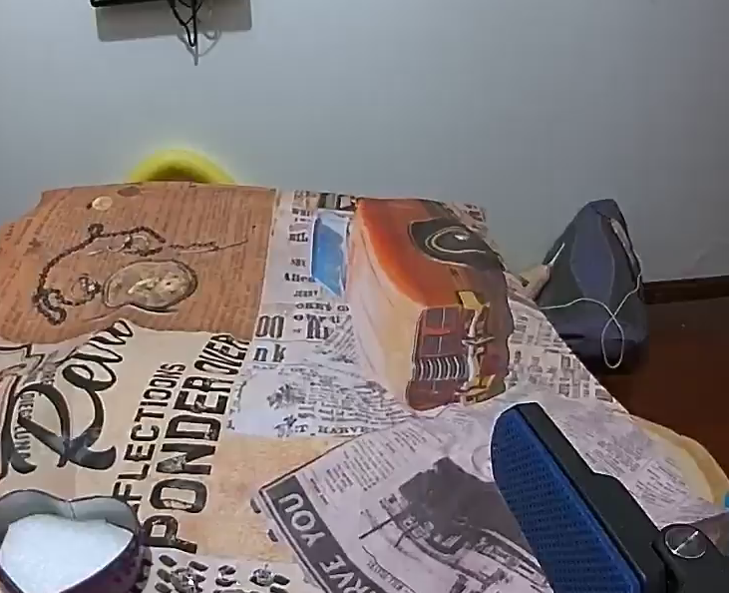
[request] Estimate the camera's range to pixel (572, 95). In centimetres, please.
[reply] 162.0 centimetres.
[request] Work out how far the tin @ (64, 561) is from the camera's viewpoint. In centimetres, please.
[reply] 31.9 centimetres.
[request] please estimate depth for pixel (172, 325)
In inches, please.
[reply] 27.6 inches.
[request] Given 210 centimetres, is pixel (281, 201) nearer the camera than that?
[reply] Yes.
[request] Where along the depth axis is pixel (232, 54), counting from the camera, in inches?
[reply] 59.1 inches.
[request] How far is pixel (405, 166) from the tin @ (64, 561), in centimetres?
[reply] 147.8 centimetres.
